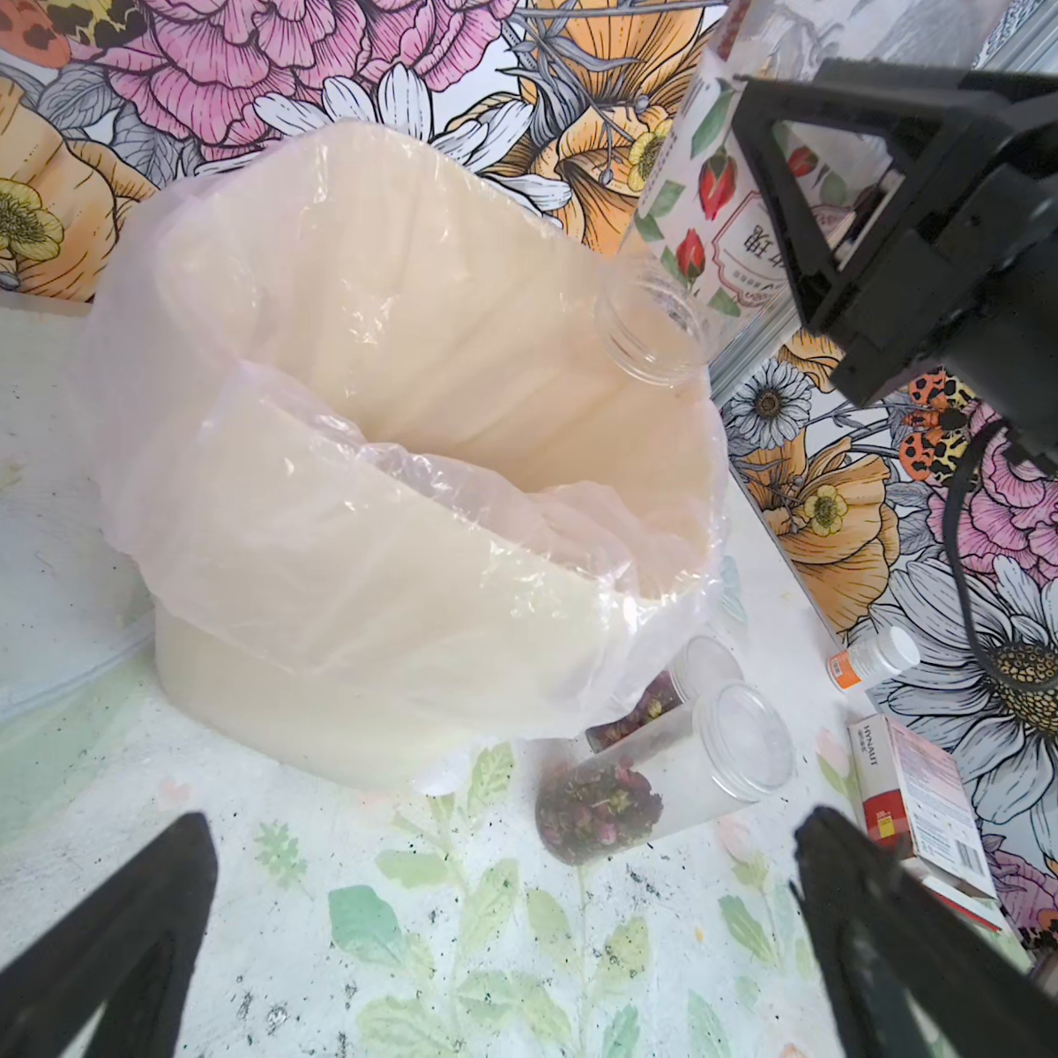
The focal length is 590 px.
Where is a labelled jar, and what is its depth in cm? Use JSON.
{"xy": [681, 267], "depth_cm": 24.4}
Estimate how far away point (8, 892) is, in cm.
27.1
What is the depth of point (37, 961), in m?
0.062
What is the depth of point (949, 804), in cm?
58.2
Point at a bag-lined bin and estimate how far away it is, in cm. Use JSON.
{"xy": [420, 512], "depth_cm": 16.7}
